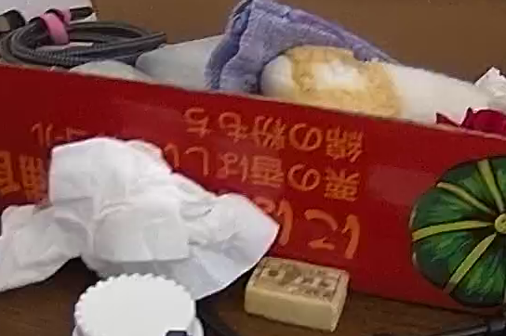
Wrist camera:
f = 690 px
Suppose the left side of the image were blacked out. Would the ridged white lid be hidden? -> yes
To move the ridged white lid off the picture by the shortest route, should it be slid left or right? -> left
